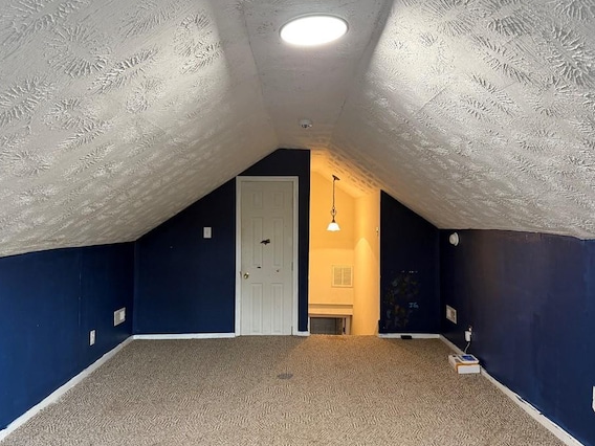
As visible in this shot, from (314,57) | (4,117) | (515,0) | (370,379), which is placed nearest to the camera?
(515,0)

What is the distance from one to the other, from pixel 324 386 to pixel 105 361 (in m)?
2.15

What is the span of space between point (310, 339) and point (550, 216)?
9.92 feet

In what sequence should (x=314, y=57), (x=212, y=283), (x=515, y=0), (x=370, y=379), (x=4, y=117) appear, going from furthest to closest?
(x=212, y=283), (x=370, y=379), (x=314, y=57), (x=4, y=117), (x=515, y=0)

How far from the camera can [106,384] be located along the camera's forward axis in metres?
3.32

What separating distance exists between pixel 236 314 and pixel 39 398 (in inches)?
88.2

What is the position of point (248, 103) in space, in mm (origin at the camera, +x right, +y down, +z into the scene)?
(-331, -818, 2749)

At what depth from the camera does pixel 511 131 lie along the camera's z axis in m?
1.69

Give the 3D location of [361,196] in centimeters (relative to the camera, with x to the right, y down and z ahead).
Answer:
(101, -41, 623)

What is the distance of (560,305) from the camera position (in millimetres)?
2459

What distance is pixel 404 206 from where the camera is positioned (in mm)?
4771

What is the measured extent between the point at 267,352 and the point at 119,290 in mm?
1719

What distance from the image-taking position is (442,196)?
10.8 feet

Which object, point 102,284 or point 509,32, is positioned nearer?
point 509,32

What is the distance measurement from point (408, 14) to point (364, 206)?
4741 mm

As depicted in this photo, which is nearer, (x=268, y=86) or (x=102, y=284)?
(x=268, y=86)

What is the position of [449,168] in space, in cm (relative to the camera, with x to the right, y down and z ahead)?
(98, -35, 256)

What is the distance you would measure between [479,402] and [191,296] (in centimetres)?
322

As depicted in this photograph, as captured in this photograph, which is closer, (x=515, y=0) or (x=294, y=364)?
(x=515, y=0)

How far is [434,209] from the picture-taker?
13.0ft

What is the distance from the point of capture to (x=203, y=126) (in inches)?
102

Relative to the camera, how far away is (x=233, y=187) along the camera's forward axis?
4.83m

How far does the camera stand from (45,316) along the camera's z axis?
2913mm
